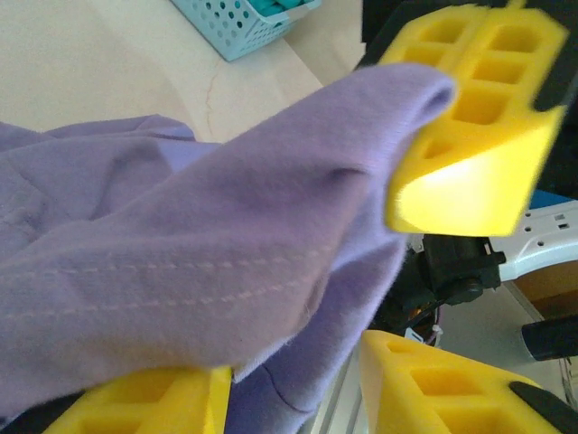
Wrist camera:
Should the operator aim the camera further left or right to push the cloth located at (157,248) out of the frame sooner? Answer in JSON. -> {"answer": "right"}
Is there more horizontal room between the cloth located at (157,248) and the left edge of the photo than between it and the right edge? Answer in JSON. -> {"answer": "no"}
